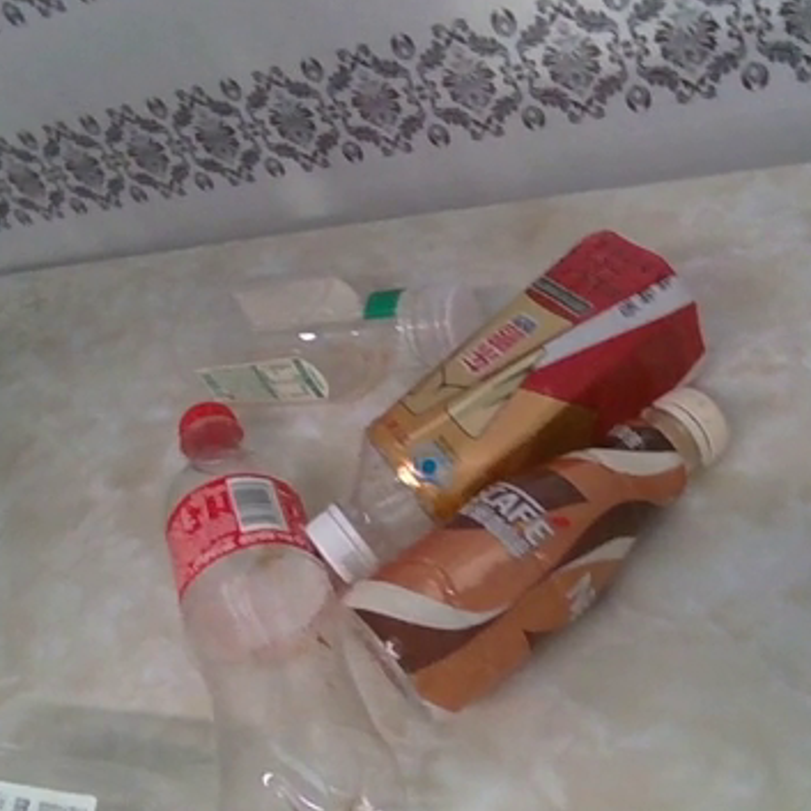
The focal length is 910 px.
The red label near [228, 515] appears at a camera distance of 370 mm.
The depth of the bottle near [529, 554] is 314 mm.
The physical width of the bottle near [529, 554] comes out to 52 mm.
